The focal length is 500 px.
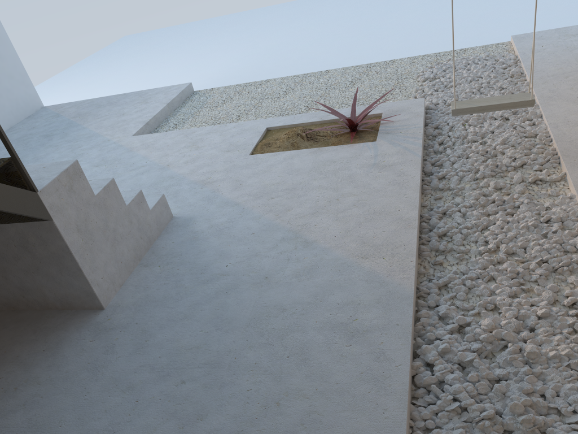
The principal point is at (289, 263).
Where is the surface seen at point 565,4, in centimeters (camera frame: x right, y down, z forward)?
(448, -419, 806)

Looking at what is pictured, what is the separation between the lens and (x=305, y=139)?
4.00 m

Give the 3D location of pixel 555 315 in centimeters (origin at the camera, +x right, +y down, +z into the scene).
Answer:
(112, 22, 210)

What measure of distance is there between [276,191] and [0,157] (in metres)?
3.78

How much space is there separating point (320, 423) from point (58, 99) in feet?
36.1

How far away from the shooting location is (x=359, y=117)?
3902 millimetres

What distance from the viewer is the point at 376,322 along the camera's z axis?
7.18 feet

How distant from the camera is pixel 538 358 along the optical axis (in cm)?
193

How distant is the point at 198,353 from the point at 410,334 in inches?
37.2

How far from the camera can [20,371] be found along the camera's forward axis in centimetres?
246

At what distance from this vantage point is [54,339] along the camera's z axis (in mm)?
2601

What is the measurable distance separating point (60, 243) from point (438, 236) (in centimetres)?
199

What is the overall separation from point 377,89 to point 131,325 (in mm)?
3544

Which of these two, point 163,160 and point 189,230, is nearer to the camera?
point 189,230

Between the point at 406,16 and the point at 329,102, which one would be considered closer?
the point at 329,102

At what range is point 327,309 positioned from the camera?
2325mm

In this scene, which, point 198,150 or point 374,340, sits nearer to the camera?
point 374,340

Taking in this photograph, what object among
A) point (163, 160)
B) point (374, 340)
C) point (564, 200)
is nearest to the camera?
point (374, 340)

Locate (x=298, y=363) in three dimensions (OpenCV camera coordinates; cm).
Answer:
(4, 42, 210)

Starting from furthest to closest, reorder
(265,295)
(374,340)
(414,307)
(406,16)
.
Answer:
(406,16) > (265,295) > (414,307) > (374,340)

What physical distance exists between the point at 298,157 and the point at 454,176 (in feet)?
3.79

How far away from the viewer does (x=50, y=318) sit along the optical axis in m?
2.77

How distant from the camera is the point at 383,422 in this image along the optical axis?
178 cm
